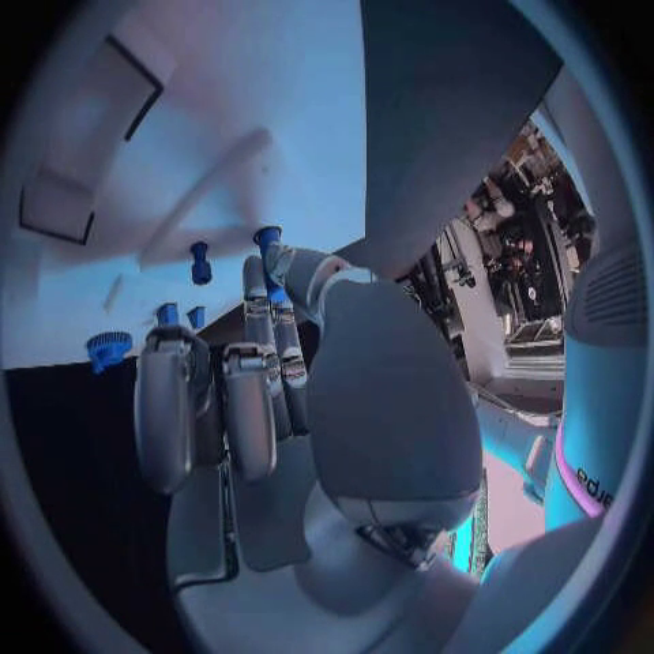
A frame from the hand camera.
depth to the loose peg at (202, 263): 9.7 cm
camera-to-spot at (254, 225) distance: 11.2 cm
camera range to the spot at (405, 134): 8.7 cm
the spot at (292, 127) camera depth: 6.6 cm
